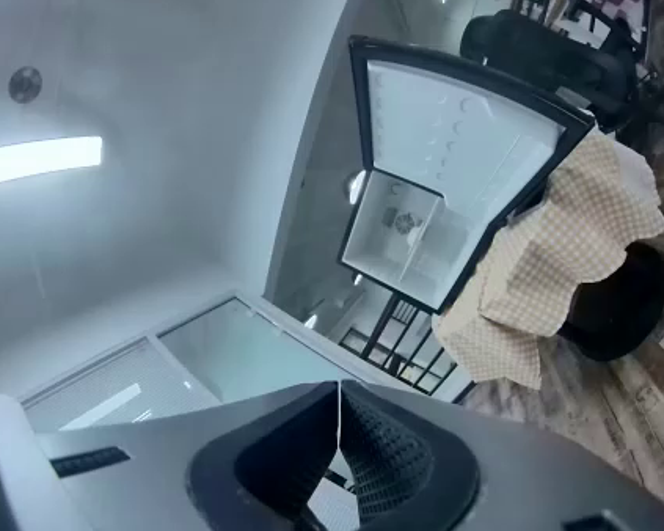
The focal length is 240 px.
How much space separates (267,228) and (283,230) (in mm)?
159

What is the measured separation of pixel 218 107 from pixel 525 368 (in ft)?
9.91

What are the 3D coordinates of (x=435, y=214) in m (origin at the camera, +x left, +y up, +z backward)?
(-0.419, 0.208, -0.903)

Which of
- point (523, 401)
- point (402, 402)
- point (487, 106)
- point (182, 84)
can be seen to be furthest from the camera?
point (182, 84)

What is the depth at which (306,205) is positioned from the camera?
11.023 ft

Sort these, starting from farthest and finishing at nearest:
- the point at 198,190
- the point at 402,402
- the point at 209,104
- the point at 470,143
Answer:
the point at 198,190
the point at 209,104
the point at 470,143
the point at 402,402

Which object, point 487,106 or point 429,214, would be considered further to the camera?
point 429,214

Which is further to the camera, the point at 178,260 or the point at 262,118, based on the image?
the point at 178,260

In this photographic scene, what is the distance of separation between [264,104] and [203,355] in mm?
2281

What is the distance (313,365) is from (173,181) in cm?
232.6

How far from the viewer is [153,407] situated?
53.35 inches

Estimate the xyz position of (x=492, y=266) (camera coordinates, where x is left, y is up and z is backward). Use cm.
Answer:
(-46.1, -0.2, -60.6)

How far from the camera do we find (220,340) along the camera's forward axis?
2.03 meters

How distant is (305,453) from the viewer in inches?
2.94

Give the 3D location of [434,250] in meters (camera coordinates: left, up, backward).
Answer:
(-0.434, 0.064, -0.959)

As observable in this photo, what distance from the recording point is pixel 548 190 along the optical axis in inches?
15.41

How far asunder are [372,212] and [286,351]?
5.290 feet

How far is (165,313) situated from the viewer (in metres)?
2.01

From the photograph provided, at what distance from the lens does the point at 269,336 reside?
215.8cm

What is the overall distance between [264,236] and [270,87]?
1.37 meters

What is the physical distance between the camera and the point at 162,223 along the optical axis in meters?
2.24

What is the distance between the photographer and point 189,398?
4.888ft

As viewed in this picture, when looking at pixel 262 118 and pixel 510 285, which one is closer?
pixel 510 285
